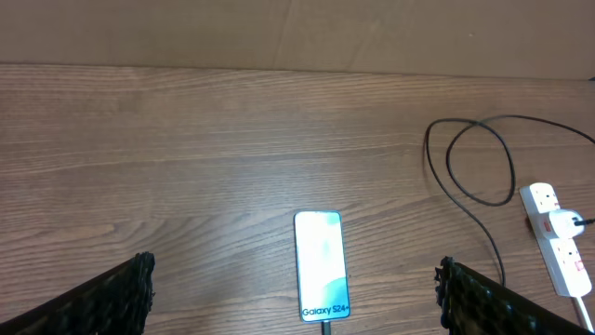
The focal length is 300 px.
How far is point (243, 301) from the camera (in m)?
0.424
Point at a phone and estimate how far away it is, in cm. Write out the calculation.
Location: (319, 232)
Edge pixels: (298, 267), (345, 263)
Apparent size = √((345 - 298)² + (267 - 263)²) = 47 px
Physical size ≈ 7.4 cm
Depth = focal length · physical size / apparent size = 300 · 7.4 / 47 = 47.2 cm
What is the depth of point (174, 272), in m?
0.416
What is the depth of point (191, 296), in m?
0.411
